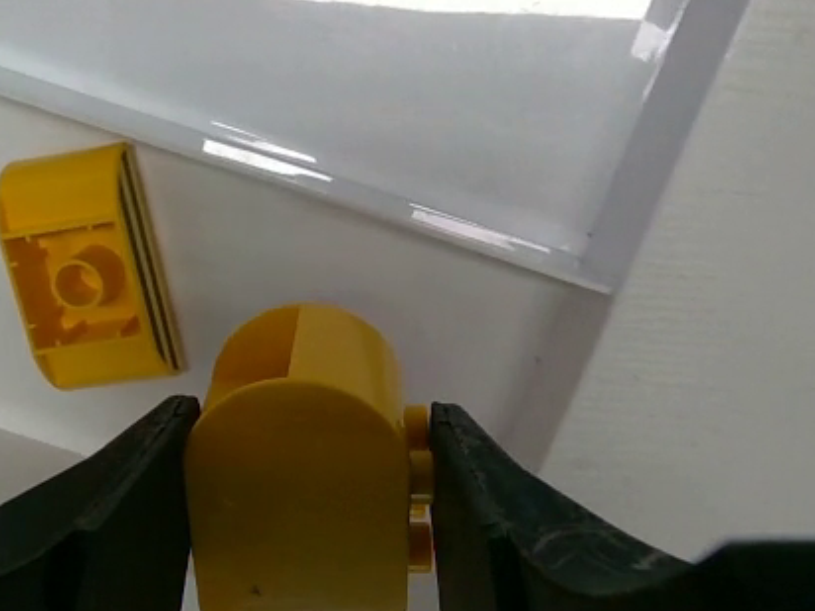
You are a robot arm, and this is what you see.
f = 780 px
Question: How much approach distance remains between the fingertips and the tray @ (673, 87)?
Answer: 86 mm

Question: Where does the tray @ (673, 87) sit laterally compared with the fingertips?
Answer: 86 mm right

